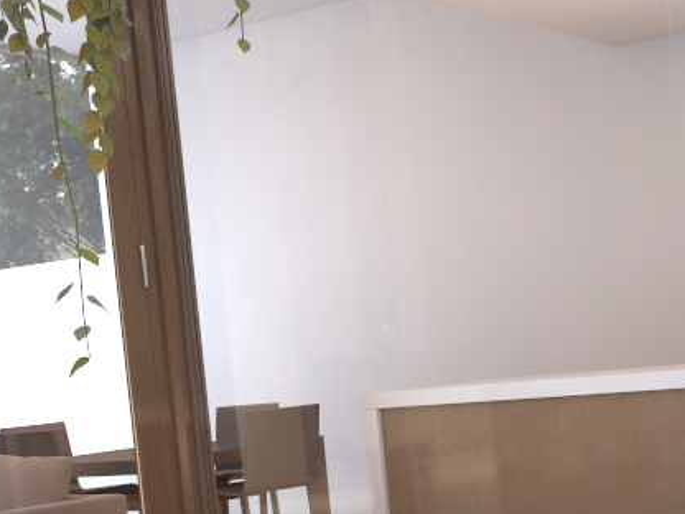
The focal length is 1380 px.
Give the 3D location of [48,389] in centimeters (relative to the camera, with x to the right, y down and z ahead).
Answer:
(-91, 44, 488)

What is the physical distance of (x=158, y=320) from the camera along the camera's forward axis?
5.22 meters

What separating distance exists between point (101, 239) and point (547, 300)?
64.9 inches

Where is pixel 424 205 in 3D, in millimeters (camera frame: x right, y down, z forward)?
(242, -165, 4530)

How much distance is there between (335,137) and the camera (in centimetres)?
478

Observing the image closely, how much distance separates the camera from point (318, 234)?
15.8 ft

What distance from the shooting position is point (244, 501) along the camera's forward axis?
5.08 m

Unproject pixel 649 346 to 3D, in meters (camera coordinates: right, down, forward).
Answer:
(0.86, 0.24, 3.96)

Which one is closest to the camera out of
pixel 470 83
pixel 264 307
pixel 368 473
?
pixel 470 83

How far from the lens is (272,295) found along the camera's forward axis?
497 centimetres

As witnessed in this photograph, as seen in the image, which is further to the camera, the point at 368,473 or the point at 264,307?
the point at 264,307

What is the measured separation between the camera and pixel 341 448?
4.77 meters

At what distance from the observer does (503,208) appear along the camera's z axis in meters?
4.32

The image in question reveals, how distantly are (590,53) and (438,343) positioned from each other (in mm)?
1024

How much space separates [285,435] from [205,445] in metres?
0.39

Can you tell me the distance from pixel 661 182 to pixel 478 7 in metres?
0.84

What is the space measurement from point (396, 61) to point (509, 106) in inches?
18.2

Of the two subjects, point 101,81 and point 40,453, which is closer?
point 101,81

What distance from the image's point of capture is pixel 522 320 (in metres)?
4.27

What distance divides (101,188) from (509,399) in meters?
1.65

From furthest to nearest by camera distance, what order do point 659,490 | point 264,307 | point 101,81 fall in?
point 264,307 > point 659,490 > point 101,81

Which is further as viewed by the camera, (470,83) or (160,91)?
(160,91)

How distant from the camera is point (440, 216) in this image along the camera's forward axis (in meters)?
4.48
